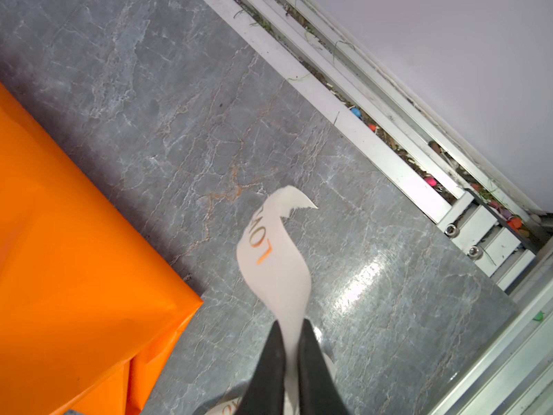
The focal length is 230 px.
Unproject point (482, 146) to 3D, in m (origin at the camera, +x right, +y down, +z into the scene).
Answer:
(0.193, -0.053, 0.204)

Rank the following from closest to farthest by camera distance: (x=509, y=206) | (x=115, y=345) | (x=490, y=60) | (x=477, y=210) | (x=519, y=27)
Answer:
(x=519, y=27)
(x=490, y=60)
(x=115, y=345)
(x=477, y=210)
(x=509, y=206)

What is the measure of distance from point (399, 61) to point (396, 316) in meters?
0.211

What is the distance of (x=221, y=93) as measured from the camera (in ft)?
0.684

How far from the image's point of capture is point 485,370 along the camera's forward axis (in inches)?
7.88

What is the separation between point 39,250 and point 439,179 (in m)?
0.335

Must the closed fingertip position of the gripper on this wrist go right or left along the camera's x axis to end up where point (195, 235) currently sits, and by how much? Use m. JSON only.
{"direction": "left", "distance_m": 0.078}

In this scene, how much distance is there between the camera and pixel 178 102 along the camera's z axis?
0.213 m

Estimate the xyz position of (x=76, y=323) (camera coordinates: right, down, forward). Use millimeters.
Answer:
(-149, 81, 187)

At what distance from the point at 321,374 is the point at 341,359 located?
6.89 inches

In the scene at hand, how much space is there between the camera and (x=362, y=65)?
221mm

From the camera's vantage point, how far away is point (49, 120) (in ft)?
0.744

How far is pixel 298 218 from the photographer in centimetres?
20.8

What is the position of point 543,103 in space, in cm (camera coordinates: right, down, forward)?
(17.6, -6.4, 14.0)

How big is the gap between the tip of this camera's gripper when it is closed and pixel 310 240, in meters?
0.117

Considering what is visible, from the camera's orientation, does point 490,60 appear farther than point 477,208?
No

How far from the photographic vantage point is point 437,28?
150mm

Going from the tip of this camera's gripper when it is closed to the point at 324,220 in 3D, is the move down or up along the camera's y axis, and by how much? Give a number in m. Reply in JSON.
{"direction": "up", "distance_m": 0.037}

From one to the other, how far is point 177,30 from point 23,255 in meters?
0.206

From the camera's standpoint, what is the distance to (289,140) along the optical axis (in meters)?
0.204

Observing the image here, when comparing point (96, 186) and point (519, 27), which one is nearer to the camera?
point (519, 27)

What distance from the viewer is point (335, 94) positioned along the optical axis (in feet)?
0.715

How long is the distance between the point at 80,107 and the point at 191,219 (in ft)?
0.463

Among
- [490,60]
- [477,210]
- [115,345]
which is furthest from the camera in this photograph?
[477,210]

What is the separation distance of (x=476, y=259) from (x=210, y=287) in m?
0.251

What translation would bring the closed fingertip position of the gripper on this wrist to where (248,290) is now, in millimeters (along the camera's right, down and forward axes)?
(-30, 23, 121)
